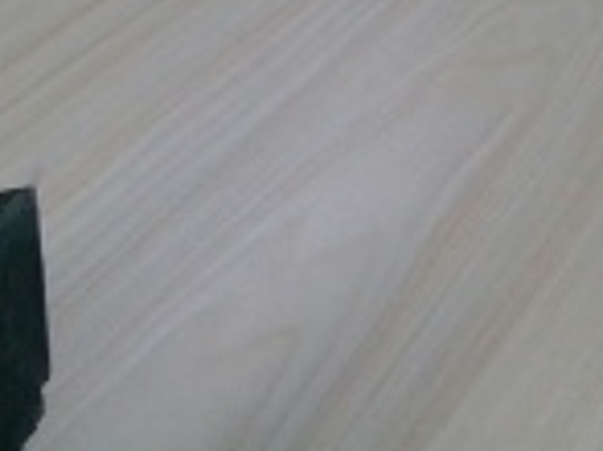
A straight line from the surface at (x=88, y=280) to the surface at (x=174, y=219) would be 3.2 cm long.
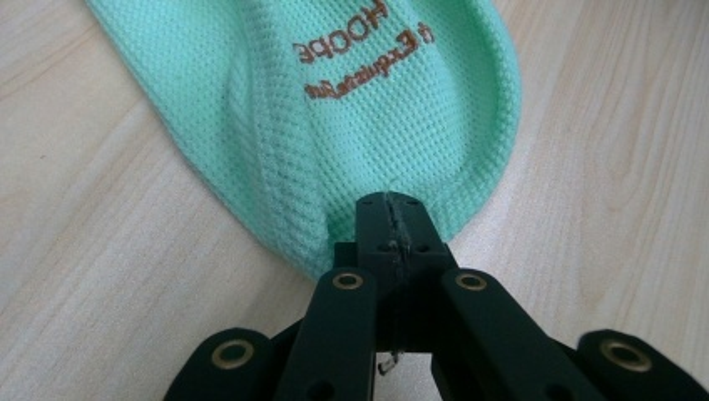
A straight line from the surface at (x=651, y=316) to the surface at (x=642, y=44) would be 12.1 cm long.
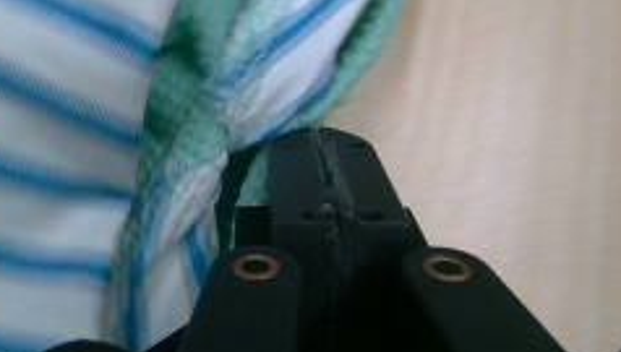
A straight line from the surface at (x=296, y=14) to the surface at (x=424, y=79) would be 3.9 cm long.
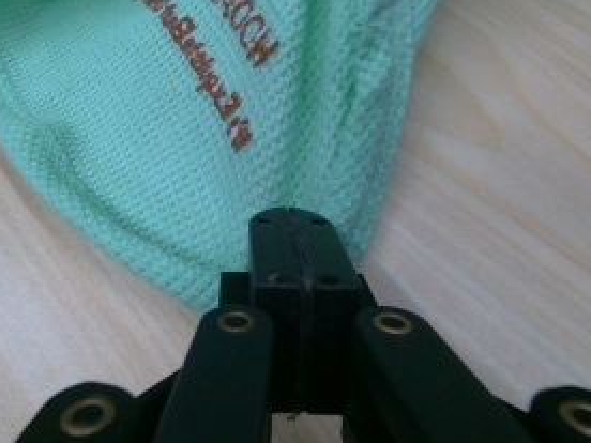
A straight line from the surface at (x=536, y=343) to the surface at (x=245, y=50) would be 9.9 cm long.
